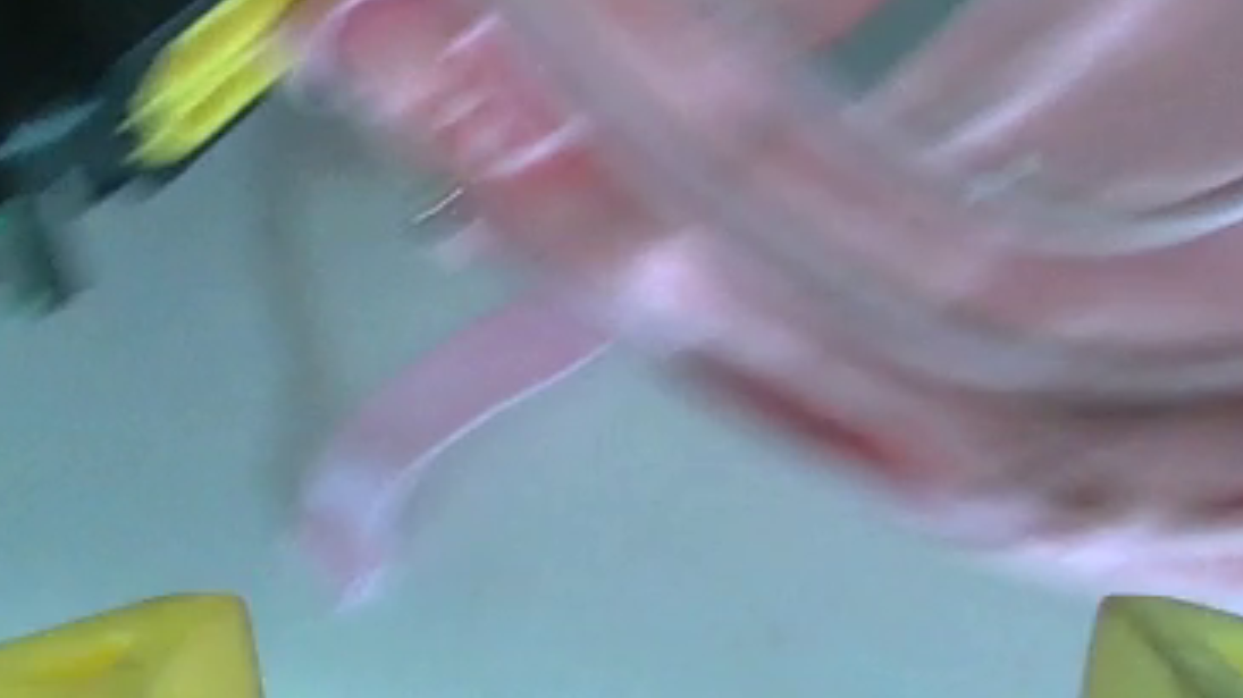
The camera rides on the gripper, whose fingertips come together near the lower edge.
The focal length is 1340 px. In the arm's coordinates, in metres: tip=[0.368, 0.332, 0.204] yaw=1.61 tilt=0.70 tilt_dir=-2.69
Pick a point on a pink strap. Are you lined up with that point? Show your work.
Pink strap: pixel (536, 342)
Going straight down, the gripper lands at: (960, 504)
Offset right in the image: about -0.093 m
Offset up in the image: about 0.034 m
Image right, in the arm's axes = (cos(yaw), sin(yaw)) = (cos(1.61), sin(1.61)) = (-0.039, 0.999)
Image up, in the arm's axes = (-sin(yaw), cos(yaw)) = (-0.999, -0.039)
Move = offset right * image right + offset up * image up = -0.093 * (-0.039, 0.999) + 0.034 * (-0.999, -0.039) = (-0.030, -0.094) m
Goal = tip + move = (0.368, 0.332) + (-0.030, -0.094) = (0.338, 0.238) m
Length of the move = sqrt((-0.030)^2 + (-0.094)^2) = 0.099 m
Lined up (within 0.02 m)? 0.099 >= 0.02, so no
